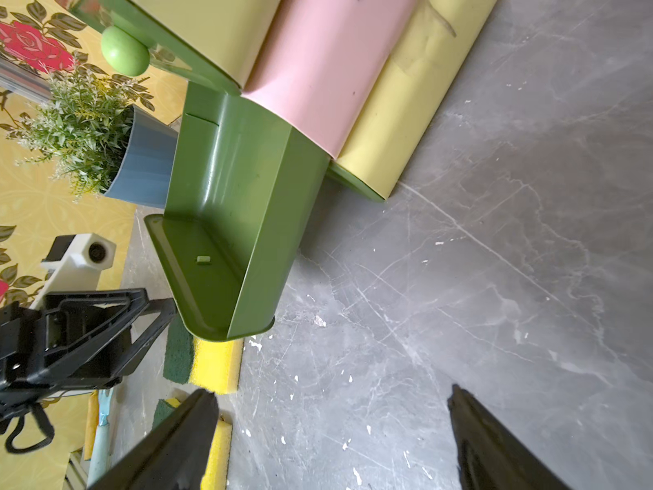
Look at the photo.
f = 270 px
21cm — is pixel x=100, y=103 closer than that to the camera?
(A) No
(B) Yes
A
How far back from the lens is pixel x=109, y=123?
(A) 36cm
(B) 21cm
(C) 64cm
A
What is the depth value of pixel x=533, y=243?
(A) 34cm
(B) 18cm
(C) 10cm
B
